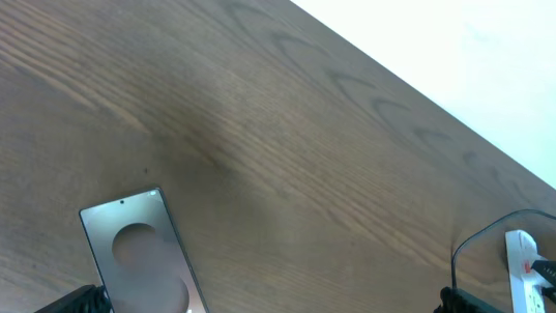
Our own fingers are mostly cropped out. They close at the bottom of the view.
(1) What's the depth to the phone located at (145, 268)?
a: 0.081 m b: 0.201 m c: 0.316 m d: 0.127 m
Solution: c: 0.316 m
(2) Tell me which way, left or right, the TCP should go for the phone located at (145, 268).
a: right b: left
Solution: b: left
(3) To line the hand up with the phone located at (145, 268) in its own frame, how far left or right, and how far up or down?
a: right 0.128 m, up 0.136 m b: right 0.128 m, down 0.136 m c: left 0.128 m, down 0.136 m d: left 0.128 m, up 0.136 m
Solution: c: left 0.128 m, down 0.136 m
